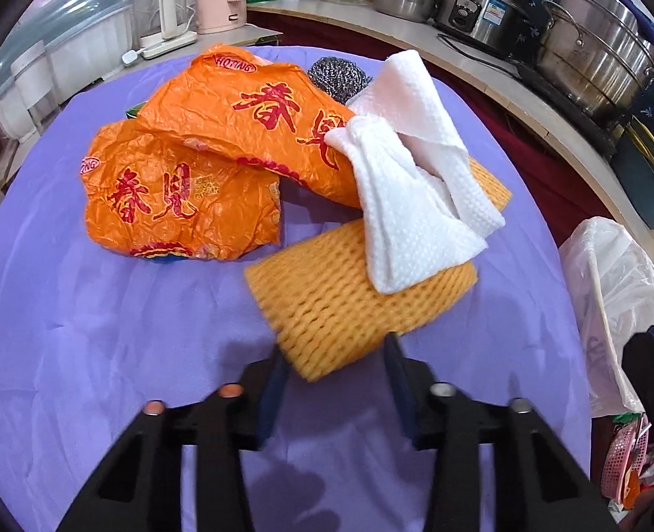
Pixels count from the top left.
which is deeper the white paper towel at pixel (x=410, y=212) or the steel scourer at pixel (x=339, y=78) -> The steel scourer is the farther one.
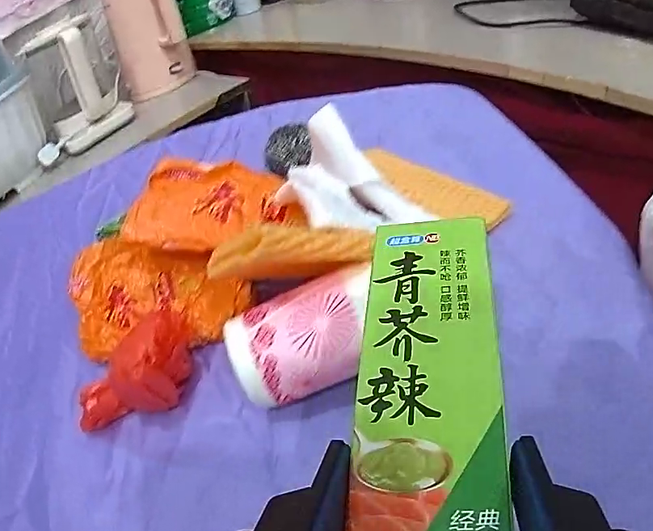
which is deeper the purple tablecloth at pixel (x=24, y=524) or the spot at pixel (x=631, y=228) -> The spot at pixel (x=631, y=228) is the farther one.
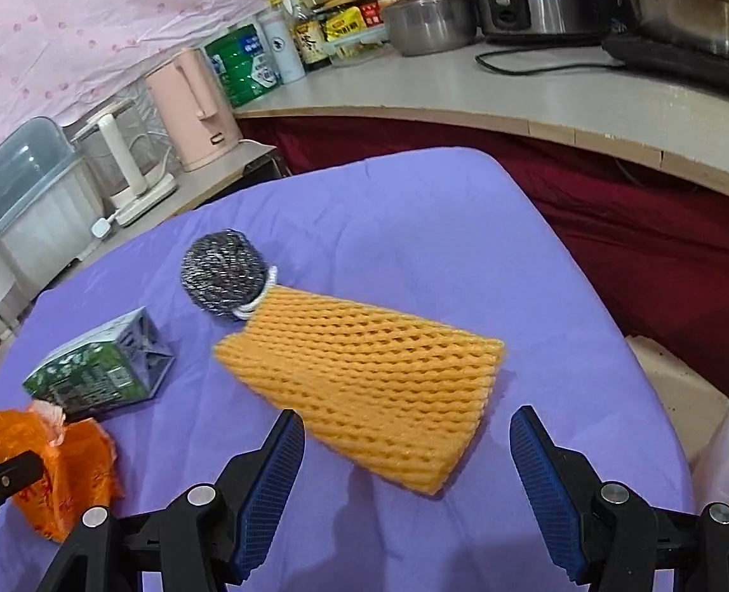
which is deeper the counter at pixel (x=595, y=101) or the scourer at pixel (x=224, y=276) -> The counter is the farther one.
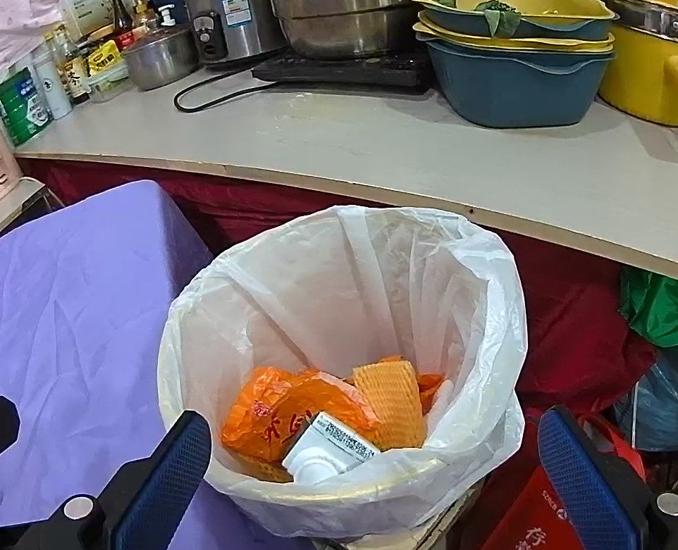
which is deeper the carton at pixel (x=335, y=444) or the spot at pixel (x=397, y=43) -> The spot at pixel (x=397, y=43) is the farther one.
